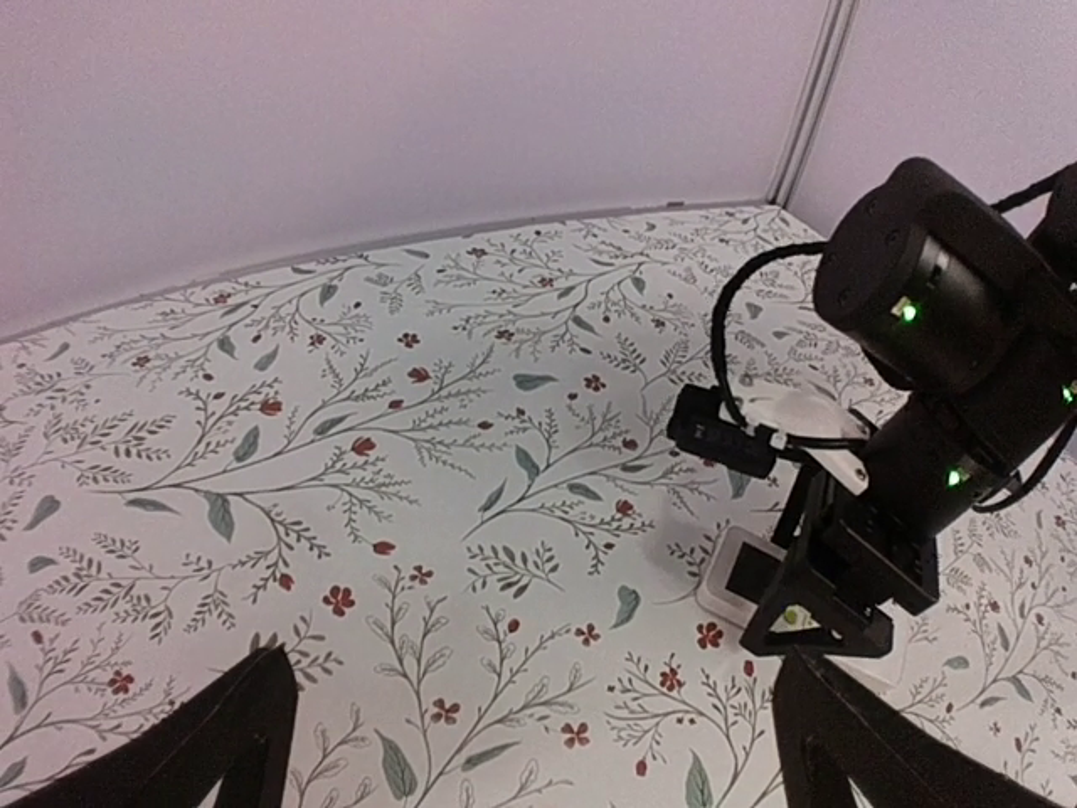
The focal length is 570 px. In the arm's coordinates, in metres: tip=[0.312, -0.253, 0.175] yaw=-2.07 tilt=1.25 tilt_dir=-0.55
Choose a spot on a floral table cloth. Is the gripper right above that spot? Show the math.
Floral table cloth: at (391, 463)
Where the gripper would land: (475, 798)
Offset right in the image ≈ -0.063 m
Offset up in the image ≈ 0.188 m
Image right, in the arm's axes = (cos(yaw), sin(yaw)) = (cos(-2.07), sin(-2.07)) = (-0.479, -0.878)
Image up, in the arm's axes = (-sin(yaw), cos(yaw)) = (0.878, -0.479)
Move = offset right × image right + offset up × image up = -0.063 × (-0.479, -0.878) + 0.188 × (0.878, -0.479) = (0.195, -0.035) m
New position = tip + move = (0.312, -0.253) + (0.195, -0.035) = (0.507, -0.288) m
Distance to move = √(0.195² + (-0.035)²) = 0.198 m
Lined up (within 0.02 m)? 0.198 ≥ 0.02, so no
